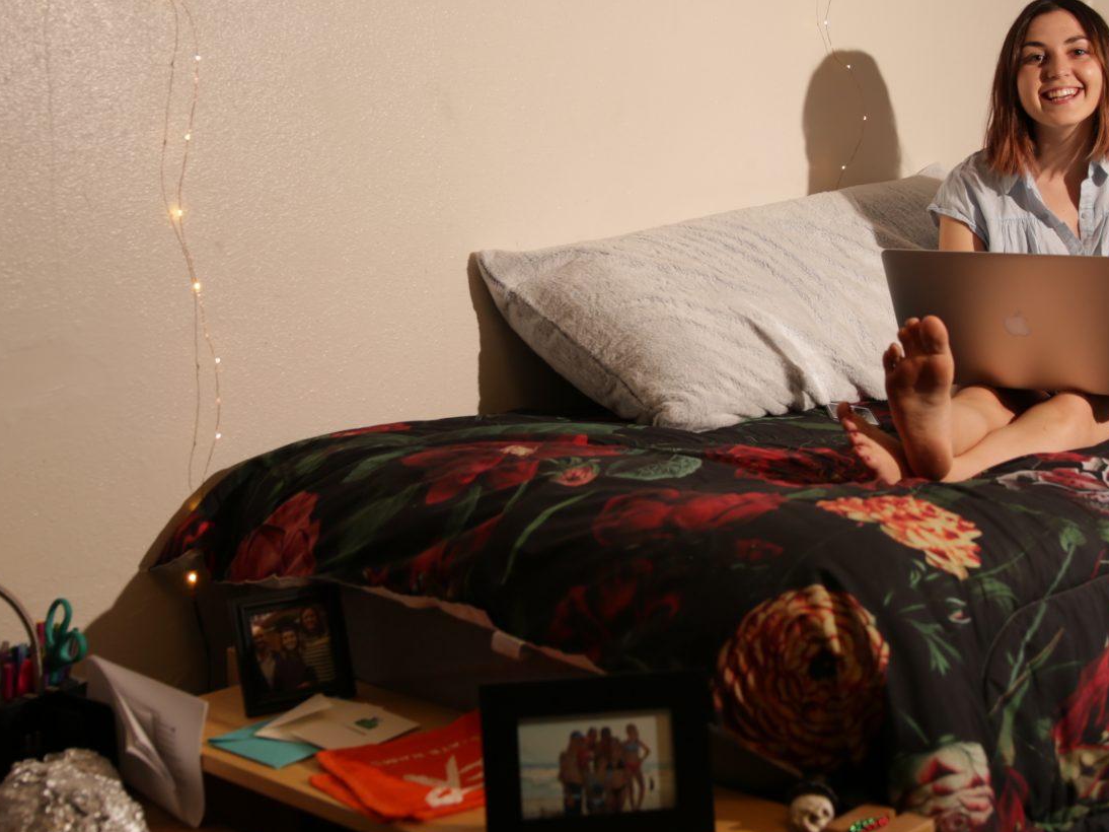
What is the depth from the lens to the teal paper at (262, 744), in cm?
186.1
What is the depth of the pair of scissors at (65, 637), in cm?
212.3
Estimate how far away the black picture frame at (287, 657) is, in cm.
199.8
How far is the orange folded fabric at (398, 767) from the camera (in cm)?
172.8
